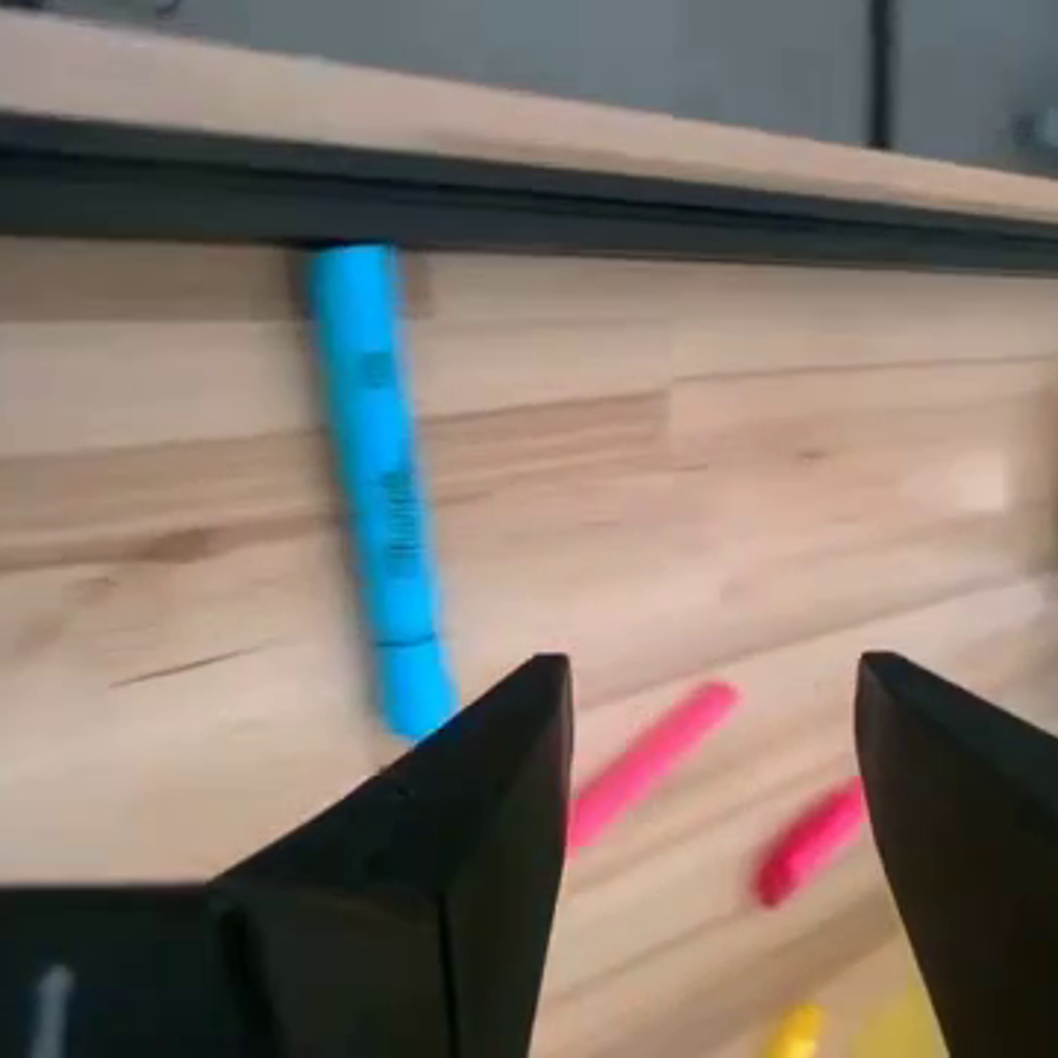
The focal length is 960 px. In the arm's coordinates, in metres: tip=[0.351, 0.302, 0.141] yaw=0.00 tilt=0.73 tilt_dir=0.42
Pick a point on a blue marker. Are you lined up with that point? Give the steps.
Blue marker: pixel (377, 483)
Where the gripper would land if lowered vertically: (286, 586)
Error right in the image: about 0.016 m
Error up in the image: about 0.024 m
Image right, in the arm's axes = (cos(yaw), sin(yaw)) = (cos(0.00), sin(0.00)) = (1.000, 0.000)
Image up, in the arm's axes = (-sin(yaw), cos(yaw)) = (0.000, 1.000)
Move = error right * image right + error up * image up = 0.016 * (1.000, 0.000) + 0.024 * (0.000, 1.000) = (0.016, 0.024) m
New position = tip + move = (0.351, 0.302) + (0.016, 0.024) = (0.367, 0.326) m
Distance to move = sqrt(0.016^2 + 0.024^2) = 0.029 m
Lined up (within 0.02 m)? 0.029 >= 0.02, so no
